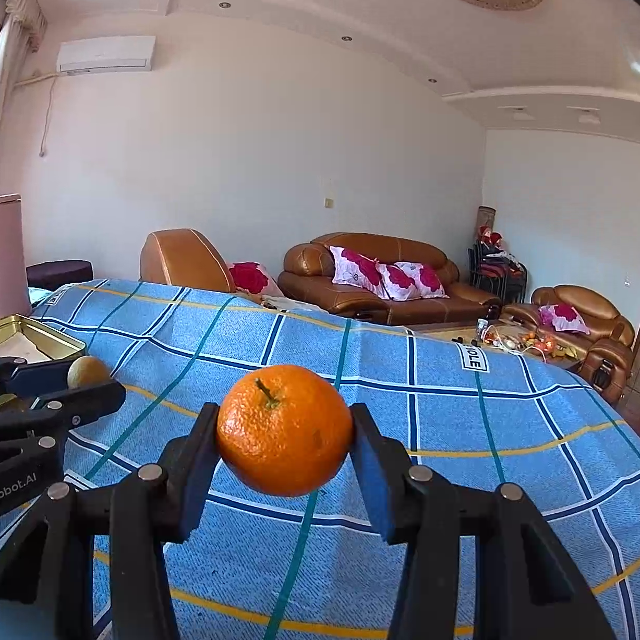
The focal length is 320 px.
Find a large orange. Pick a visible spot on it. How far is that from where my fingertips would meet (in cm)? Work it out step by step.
Where the fingertips would meet: pixel (285, 416), depth ≈ 12.9 cm
Large orange: pixel (285, 429), depth ≈ 9.2 cm
Ahead = object depth - fingertip depth = 9.2 - 12.9 = -3.7 cm
Right of the fingertips ≈ 0.0 cm
Down from the fingertips ≈ -0.7 cm
Straight-line distance = sqrt(ahead^2 + right^2 + down^2) = sqrt((-3.7)^2 + 0.0^2 + (-0.7)^2) = 3.8 cm
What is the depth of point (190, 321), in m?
0.392
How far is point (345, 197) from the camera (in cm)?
284.8
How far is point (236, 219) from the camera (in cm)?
255.0
